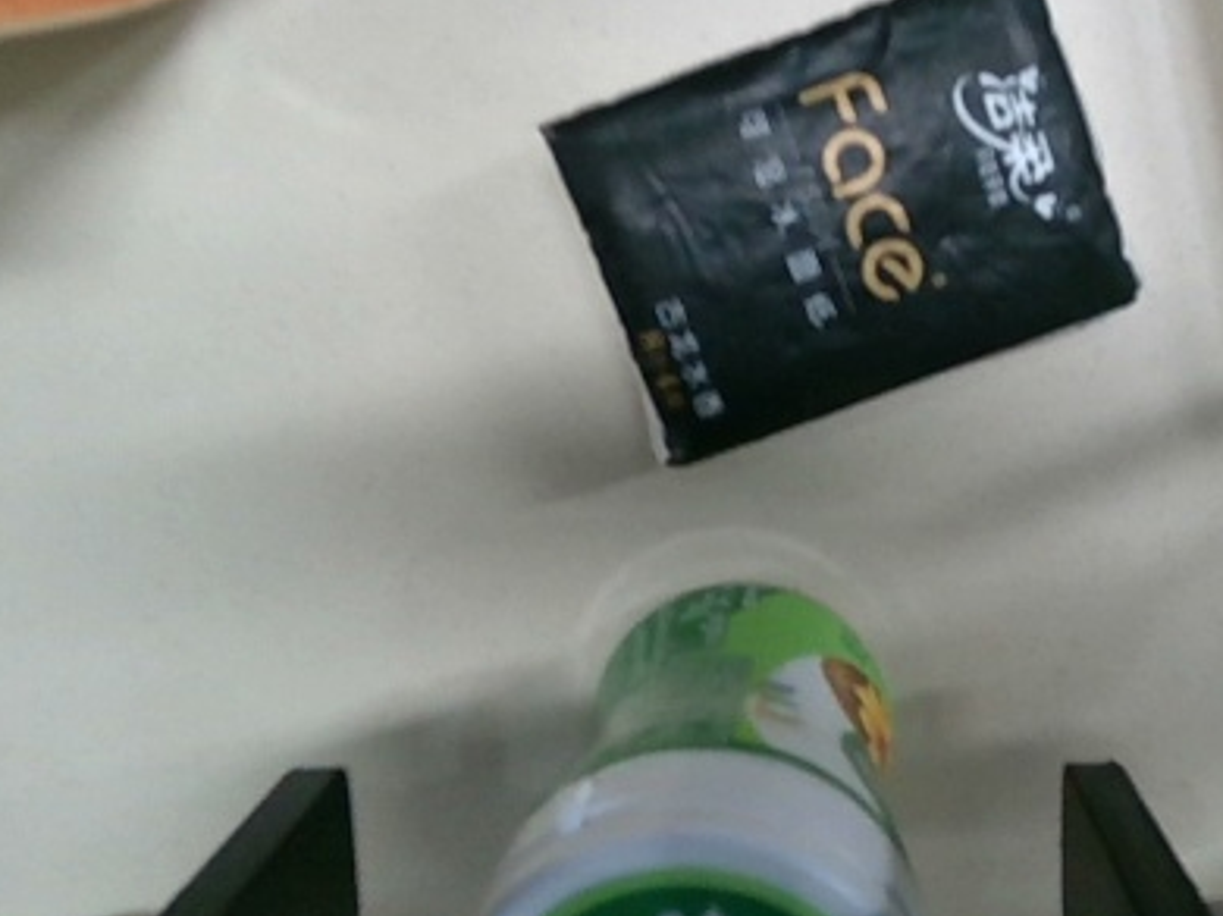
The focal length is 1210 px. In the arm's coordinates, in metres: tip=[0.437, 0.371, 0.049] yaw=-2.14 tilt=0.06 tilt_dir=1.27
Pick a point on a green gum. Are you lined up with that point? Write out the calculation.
Green gum: pixel (722, 861)
Spot straight below the gripper: (718, 777)
Gap right in the picture ≈ 0.003 m
Gap up in the picture ≈ 0.006 m, ignoring height (the point only appears below the landing spot because of the viewpoint)
Picture right, in the arm's axes = (cos(yaw), sin(yaw)) = (cos(-2.14), sin(-2.14)) = (-0.539, -0.842)
Picture up, in the arm's axes = (-sin(yaw), cos(yaw)) = (0.842, -0.539)
Move = gap right * picture right + gap up * picture up = 0.003 * (-0.539, -0.842) + 0.006 * (0.842, -0.539) = (0.003, -0.006) m
Goal = tip + move = (0.437, 0.371) + (0.003, -0.006) = (0.440, 0.365) m
Distance to move = sqrt(0.003^2 + (-0.006)^2) = 0.007 m
Lined up (within 0.02 m)? 0.007 < 0.02, so yes
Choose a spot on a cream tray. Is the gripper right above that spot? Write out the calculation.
Cream tray: pixel (249, 425)
Spot straight below the gripper: (718, 777)
Gap right in the picture ≈ -0.086 m
Gap up in the picture ≈ 0.036 m
Picture right, in the arm's axes = (cos(yaw), sin(yaw)) = (cos(-2.14), sin(-2.14)) = (-0.539, -0.842)
Picture up, in the arm's axes = (-sin(yaw), cos(yaw)) = (0.842, -0.539)
Move = gap right * picture right + gap up * picture up = -0.086 * (-0.539, -0.842) + 0.036 * (0.842, -0.539) = (0.077, 0.053) m
Goal = tip + move = (0.437, 0.371) + (0.077, 0.053) = (0.514, 0.424) m
Distance to move = sqrt(0.077^2 + 0.053^2) = 0.093 m
Lined up (within 0.02 m)? 0.093 >= 0.02, so no
